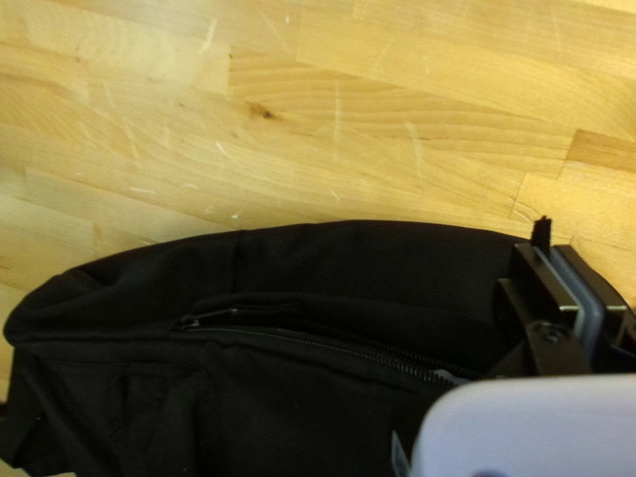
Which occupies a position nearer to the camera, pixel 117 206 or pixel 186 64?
pixel 186 64

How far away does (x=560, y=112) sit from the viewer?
0.762 feet

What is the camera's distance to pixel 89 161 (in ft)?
1.086

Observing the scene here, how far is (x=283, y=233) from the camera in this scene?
0.286 m

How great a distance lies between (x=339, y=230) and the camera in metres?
0.276

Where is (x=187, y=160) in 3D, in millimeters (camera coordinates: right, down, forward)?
(-83, -50, 307)

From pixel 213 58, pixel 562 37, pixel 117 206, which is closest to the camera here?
pixel 562 37

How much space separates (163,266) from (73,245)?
11.2 cm

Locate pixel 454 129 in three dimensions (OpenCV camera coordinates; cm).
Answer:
(7.5, -6.0, 25.1)

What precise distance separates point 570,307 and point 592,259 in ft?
0.548

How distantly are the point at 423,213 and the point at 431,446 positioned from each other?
212 mm

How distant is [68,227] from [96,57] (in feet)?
0.421

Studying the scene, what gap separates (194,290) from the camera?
0.961 ft

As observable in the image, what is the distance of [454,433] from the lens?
0.071 meters

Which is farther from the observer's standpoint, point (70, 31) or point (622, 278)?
point (70, 31)

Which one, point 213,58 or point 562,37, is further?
point 213,58

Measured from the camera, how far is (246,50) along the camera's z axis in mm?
269

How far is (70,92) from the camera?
1.032 ft

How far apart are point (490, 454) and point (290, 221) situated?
0.241 m

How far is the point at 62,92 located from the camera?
0.316m

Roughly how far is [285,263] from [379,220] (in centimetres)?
6.2

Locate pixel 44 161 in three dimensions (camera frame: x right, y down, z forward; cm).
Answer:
(-19.1, -5.4, 34.2)

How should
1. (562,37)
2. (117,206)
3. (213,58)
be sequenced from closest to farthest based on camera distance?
(562,37)
(213,58)
(117,206)
